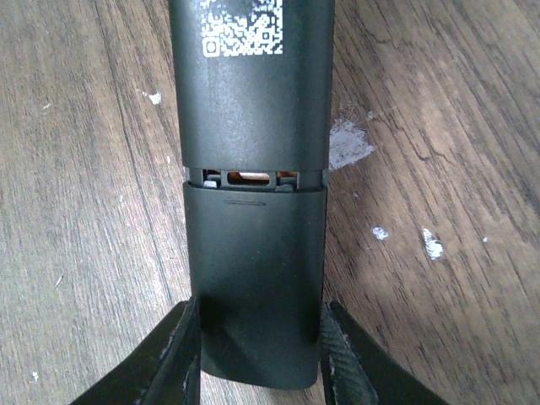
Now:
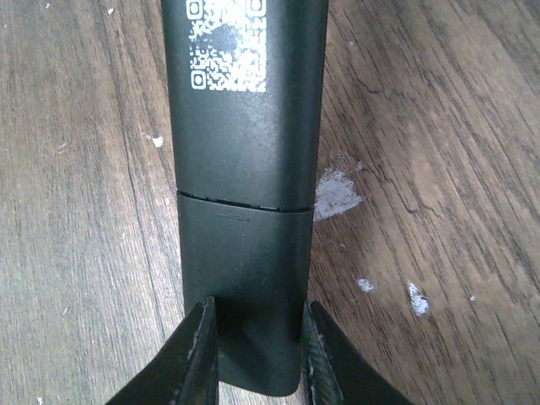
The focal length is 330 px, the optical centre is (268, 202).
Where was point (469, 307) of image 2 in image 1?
[482, 248]
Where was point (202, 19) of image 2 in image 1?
out of view
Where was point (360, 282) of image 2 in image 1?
[375, 230]
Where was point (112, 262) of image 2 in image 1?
[110, 226]
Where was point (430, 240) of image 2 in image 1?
[443, 186]
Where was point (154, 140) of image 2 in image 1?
[151, 97]
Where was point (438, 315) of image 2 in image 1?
[452, 258]
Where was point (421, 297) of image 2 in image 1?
[435, 241]
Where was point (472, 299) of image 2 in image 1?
[484, 240]
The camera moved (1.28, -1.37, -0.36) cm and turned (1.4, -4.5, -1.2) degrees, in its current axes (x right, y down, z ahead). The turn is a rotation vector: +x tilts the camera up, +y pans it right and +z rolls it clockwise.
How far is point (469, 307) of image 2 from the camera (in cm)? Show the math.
Same point in image 1: (482, 248)
Lens distortion: small
Corrected for the turn = (482, 248) rotated by (-1.4, 4.5, 1.2) degrees = (521, 264)
Parallax in x = 521 - 469 = 52 px
Pixels from centre = 521 - 268 = 253 px
Depth = (focal length * move right - pixels from centre * move ahead) / parallax = (330 * 1.28 - 253 * (-0.36)) / 52 = (422.4 - (-91.08)) / 52 = 513.48 / 52 = 9.9 cm
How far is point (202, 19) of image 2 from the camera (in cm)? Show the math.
Same point in image 1: out of view, so can't triangulate
Depth ~ 7.0 cm
